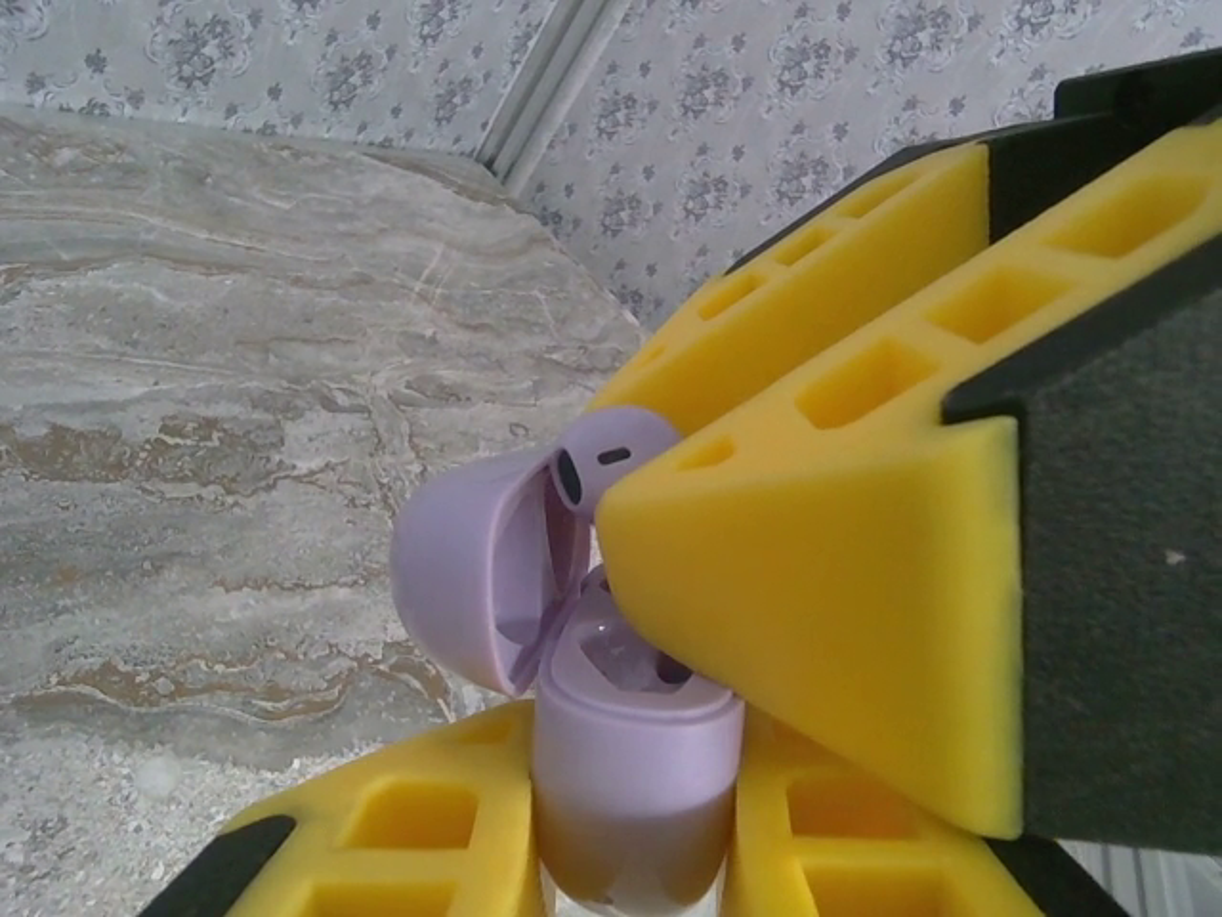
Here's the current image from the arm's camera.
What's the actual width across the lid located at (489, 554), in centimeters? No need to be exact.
2 centimeters.
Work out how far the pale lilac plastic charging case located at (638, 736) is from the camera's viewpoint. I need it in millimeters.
62 millimeters.
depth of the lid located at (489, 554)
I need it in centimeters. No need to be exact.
7 centimeters.
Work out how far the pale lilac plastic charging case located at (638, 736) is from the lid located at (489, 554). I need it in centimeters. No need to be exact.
2 centimeters.
